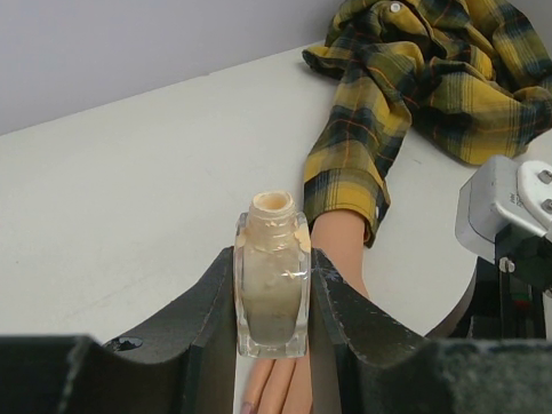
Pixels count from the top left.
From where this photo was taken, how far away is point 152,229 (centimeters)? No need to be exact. 42
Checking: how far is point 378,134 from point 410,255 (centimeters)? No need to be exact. 15
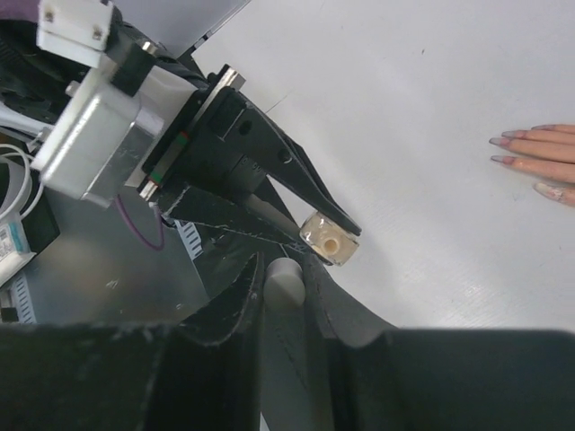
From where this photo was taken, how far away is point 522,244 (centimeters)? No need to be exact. 38
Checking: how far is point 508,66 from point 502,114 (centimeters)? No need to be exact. 6
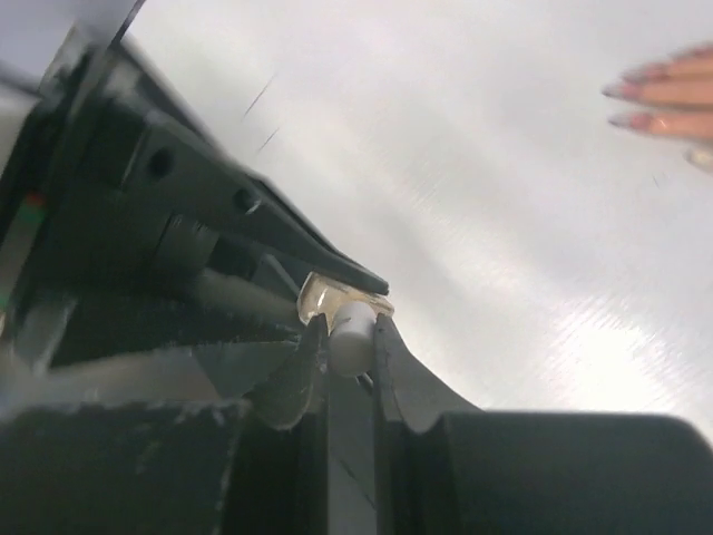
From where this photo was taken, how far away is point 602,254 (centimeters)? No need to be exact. 31
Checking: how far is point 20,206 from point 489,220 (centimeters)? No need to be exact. 30
